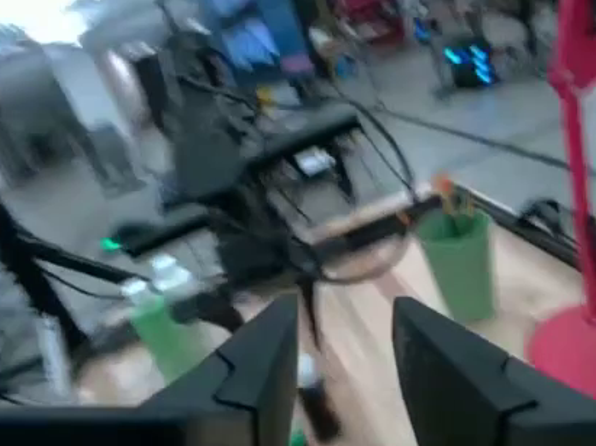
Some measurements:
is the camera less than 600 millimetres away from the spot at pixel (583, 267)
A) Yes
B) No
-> A)
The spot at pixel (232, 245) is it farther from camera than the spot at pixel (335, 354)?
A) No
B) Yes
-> A)
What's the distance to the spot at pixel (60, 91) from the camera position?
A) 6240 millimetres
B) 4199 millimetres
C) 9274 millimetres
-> B)
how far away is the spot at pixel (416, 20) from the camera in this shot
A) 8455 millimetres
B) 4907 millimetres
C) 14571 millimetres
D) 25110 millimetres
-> B)
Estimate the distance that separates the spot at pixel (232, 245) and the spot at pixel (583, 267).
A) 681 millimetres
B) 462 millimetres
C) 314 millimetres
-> C)
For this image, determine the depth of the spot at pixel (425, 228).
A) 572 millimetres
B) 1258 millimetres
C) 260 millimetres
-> A)
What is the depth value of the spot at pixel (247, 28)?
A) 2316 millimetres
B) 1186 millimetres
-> B)
